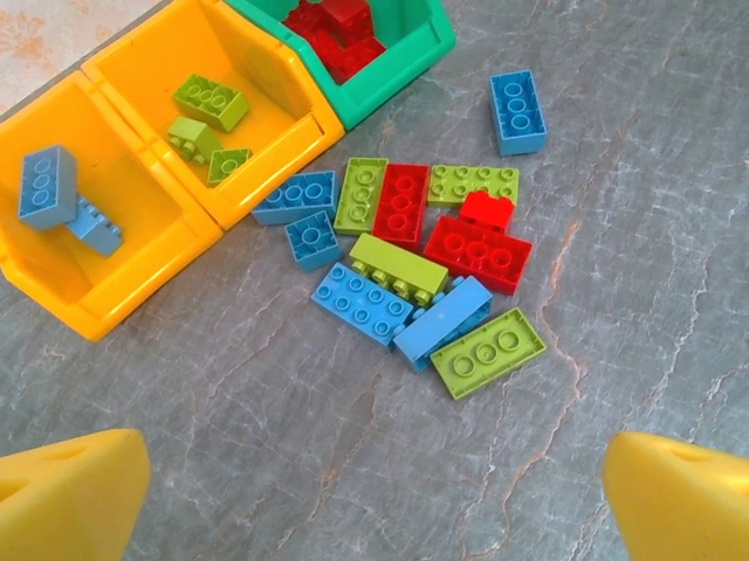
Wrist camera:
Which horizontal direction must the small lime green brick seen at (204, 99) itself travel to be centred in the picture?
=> right
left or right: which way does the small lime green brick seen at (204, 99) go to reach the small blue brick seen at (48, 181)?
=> left
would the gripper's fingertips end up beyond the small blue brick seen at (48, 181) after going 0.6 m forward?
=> Yep.
